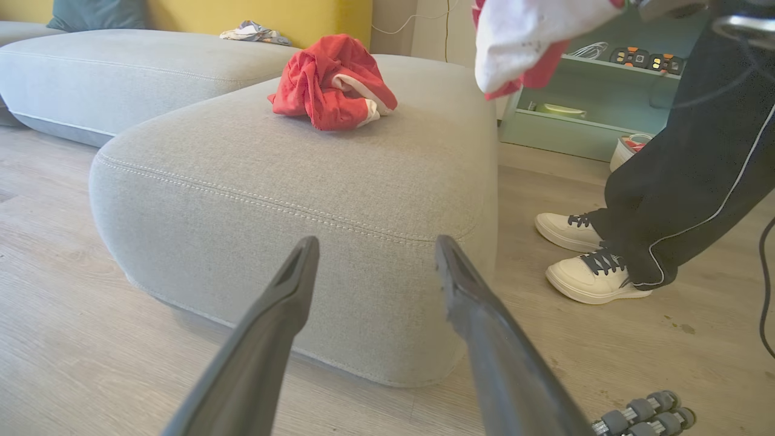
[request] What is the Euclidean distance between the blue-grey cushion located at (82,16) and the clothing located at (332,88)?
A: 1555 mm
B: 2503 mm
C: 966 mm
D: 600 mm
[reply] A
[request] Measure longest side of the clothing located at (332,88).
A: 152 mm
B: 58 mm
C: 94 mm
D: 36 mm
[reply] A
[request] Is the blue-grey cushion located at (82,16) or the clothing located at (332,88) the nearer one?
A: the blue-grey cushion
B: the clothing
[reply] B
